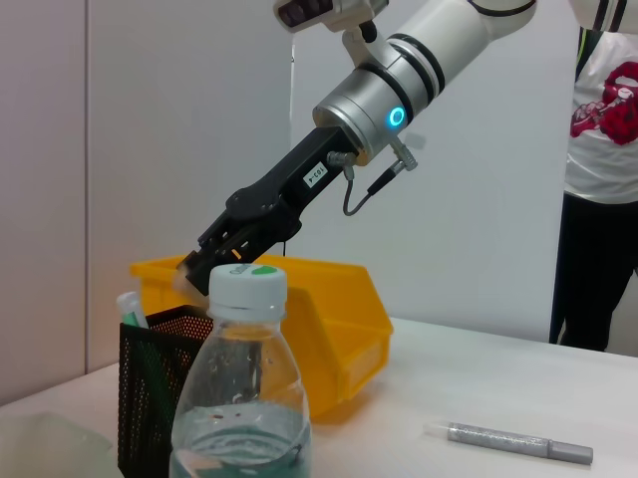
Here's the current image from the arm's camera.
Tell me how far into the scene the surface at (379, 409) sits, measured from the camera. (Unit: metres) The camera sees the surface at (379, 409) at a depth of 0.559 metres.
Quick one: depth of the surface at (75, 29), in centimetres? The camera sees the surface at (75, 29) at a depth of 55.5 centimetres.
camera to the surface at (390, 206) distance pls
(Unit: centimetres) The range from the camera to the surface at (390, 206) is 88.7 centimetres.
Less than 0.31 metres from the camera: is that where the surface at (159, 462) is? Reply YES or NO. NO
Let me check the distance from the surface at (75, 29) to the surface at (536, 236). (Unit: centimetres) The actual distance between the surface at (75, 29) and the surface at (536, 236) is close to 61.1 centimetres.
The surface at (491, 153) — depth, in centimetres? Seen from the camera, the surface at (491, 153) lies at a depth of 82.8 centimetres.
